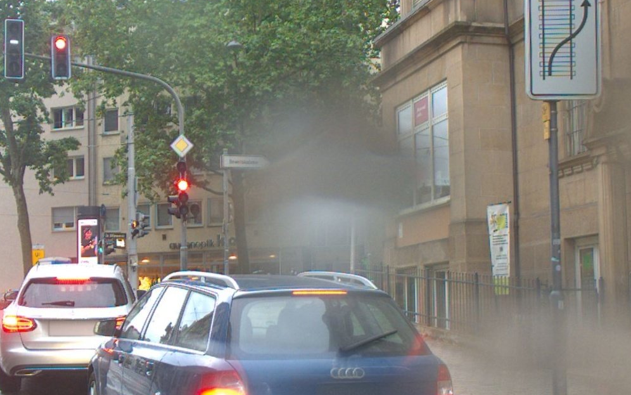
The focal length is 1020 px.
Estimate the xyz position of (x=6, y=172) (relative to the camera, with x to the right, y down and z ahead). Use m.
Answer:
(-15.97, -1.24, 52.09)

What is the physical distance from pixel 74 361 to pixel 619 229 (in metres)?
7.98

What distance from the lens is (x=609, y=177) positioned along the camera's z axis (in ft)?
48.9

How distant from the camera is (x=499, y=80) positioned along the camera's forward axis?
61.5 ft

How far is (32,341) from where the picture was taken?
11.1m

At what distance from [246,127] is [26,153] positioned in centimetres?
1140

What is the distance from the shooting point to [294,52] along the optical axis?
44235mm

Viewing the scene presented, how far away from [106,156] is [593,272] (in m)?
48.8

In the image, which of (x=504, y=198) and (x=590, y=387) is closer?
(x=590, y=387)

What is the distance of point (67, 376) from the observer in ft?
36.5

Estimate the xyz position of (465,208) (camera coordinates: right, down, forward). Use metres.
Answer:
(2.66, 0.19, 18.51)

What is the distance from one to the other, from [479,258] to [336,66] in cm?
2519

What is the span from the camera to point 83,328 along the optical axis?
1118 cm

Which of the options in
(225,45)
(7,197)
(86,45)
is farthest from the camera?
(7,197)

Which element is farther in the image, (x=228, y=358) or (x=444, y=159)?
(x=444, y=159)

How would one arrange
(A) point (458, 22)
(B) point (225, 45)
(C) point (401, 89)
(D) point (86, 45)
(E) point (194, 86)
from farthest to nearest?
(D) point (86, 45) > (E) point (194, 86) > (B) point (225, 45) > (C) point (401, 89) > (A) point (458, 22)

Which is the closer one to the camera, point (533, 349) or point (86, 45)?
point (533, 349)

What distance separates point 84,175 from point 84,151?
1.41 metres

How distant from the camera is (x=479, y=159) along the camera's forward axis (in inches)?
729

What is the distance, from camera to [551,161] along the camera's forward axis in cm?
1768

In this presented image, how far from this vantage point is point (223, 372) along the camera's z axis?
5.44m

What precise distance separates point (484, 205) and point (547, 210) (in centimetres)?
119

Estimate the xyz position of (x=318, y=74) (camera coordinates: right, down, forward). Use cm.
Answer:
(14, -587, 5203)
